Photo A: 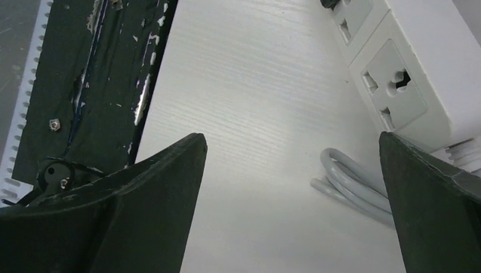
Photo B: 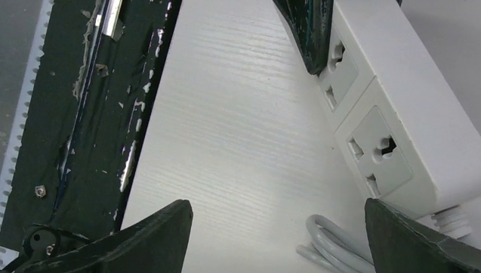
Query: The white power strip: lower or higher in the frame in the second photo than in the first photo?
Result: lower
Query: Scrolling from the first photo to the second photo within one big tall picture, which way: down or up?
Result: up
